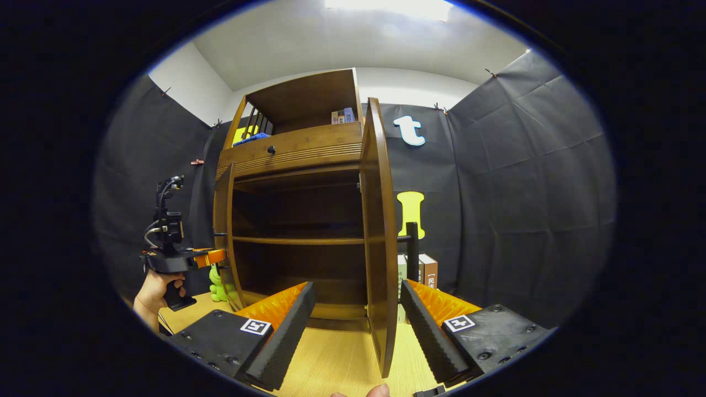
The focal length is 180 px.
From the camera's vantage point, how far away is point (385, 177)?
167 millimetres

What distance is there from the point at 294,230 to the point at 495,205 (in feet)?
3.357

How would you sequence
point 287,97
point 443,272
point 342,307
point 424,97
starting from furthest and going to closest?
point 424,97, point 443,272, point 287,97, point 342,307

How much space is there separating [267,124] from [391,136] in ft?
2.666

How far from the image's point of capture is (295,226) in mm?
809

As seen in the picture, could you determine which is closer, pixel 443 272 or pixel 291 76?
pixel 443 272

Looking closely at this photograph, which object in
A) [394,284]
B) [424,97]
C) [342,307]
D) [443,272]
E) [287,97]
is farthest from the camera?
[424,97]

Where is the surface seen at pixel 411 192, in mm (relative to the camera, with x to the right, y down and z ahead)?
(328, -70, 981)

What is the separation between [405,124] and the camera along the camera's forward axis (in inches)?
40.99

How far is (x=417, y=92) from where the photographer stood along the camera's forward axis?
135.5 cm

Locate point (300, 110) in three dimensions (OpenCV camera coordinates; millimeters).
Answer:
(-309, -603, 850)

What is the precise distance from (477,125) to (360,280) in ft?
3.905

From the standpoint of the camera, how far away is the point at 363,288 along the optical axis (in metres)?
0.690

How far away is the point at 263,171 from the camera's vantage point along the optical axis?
49.3 cm

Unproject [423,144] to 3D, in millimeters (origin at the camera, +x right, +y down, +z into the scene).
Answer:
(448, -425, 1023)

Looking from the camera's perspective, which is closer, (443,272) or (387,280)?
(387,280)

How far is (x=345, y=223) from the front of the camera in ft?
2.603

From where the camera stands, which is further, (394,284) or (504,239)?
(504,239)

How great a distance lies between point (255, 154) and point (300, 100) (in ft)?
1.641

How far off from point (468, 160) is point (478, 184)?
193mm

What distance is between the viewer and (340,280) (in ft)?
2.550

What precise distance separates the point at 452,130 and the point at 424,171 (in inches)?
17.94

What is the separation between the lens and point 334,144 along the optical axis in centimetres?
47.9
